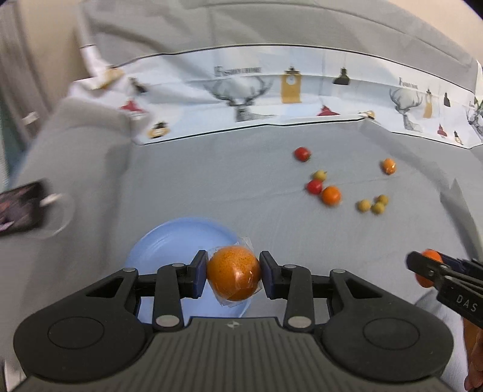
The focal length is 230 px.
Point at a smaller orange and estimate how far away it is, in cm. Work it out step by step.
Location: (331, 196)
Opposite edges: (331, 185), (331, 206)
Span in the image = 206 - 185 = 21 px
Actual span ~ 3.9 cm
Distance = focal length * actual span / span in the image = 230 * 3.9 / 21 = 42.7 cm
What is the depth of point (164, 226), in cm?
35.1
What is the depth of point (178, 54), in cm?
46.8
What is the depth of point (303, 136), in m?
0.52
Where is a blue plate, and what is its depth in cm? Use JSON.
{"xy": [175, 241], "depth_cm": 35.3}
